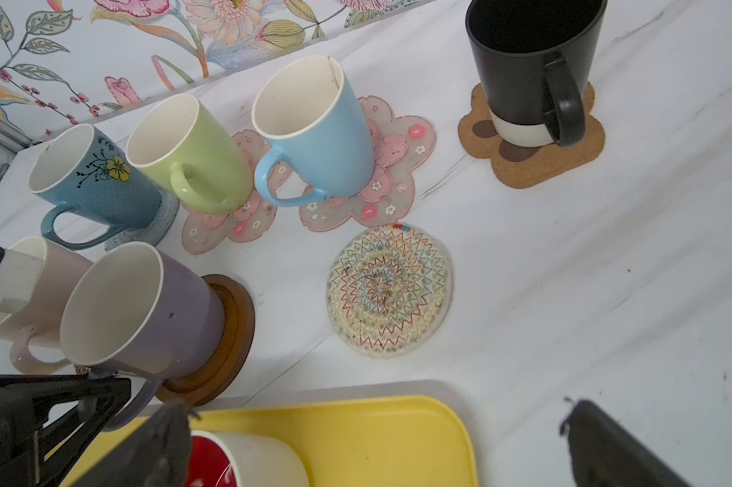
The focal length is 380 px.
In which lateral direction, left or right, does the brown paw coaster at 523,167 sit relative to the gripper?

Right, as far as I can tell.

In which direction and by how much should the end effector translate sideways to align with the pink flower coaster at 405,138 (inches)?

Just about 1.4 in to the right.

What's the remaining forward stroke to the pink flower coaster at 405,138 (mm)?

The pink flower coaster at 405,138: 309 mm.

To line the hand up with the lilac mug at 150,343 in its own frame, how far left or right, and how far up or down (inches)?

To line the gripper up with the lilac mug at 150,343 in its own frame, it should move 6.1 in to the left and 4.6 in down.

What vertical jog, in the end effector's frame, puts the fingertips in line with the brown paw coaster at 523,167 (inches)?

Move the gripper 1.2 in down.

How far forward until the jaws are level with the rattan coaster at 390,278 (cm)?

19.1 cm ahead.

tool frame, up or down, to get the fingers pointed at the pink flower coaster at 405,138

Move the gripper down.

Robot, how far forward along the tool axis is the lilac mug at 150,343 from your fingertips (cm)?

About 13.9 cm, forward only.

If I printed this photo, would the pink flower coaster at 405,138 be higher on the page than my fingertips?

Yes.

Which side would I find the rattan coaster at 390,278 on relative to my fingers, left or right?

From what I can see, right.

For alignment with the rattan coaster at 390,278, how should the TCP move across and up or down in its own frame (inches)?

It's 0.6 in to the right and 4.1 in down in the gripper's frame.

